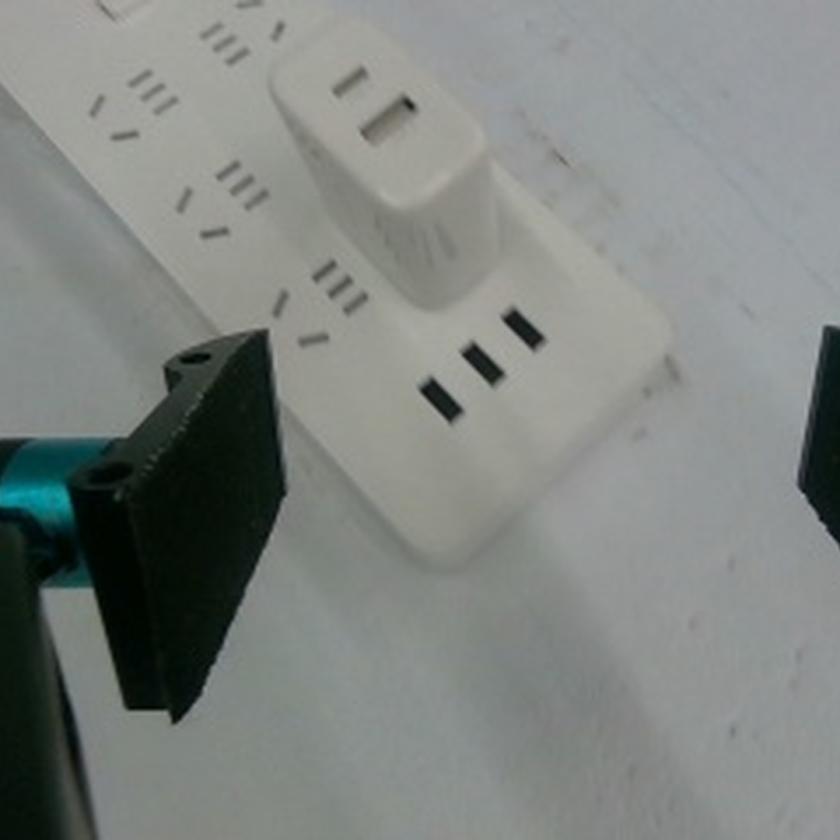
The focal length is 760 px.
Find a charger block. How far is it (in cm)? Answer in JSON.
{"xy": [393, 162], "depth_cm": 15.5}
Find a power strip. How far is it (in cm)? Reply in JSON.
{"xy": [439, 369], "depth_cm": 18.8}
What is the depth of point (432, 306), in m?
0.19
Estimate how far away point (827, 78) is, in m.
0.25
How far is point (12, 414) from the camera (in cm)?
21.5
